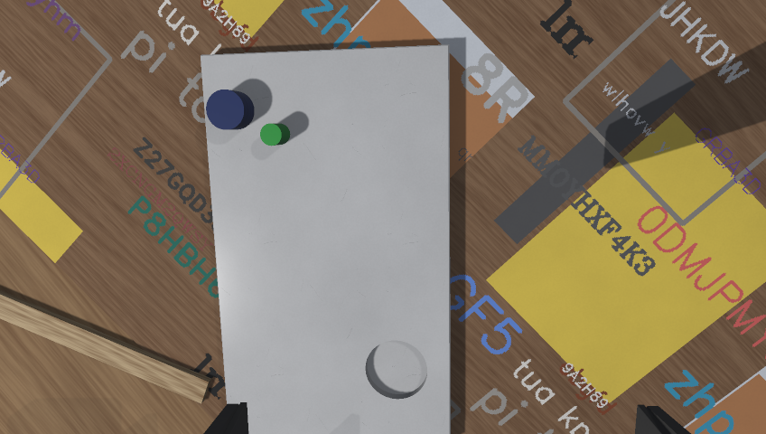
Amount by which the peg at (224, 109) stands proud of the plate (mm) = 13
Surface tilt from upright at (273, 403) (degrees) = 90
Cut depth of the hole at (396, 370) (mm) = 5
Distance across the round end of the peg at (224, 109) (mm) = 18
